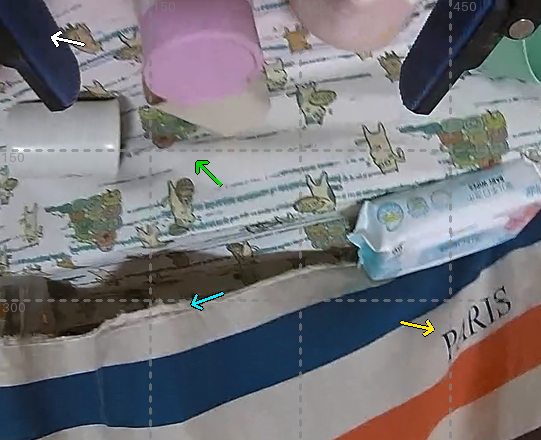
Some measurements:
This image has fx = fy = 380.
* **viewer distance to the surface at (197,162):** 36.5 centimetres
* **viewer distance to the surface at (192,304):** 35.4 centimetres
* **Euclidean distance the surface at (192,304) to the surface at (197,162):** 13.7 centimetres
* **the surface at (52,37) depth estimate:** 8.2 centimetres
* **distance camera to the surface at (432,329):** 37.7 centimetres
